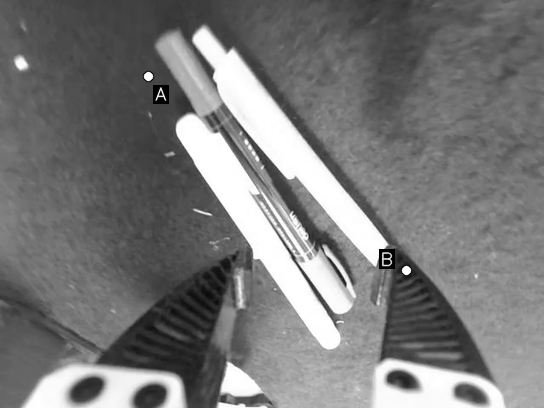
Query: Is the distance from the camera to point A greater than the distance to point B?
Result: yes
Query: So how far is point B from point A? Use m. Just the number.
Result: 0.114
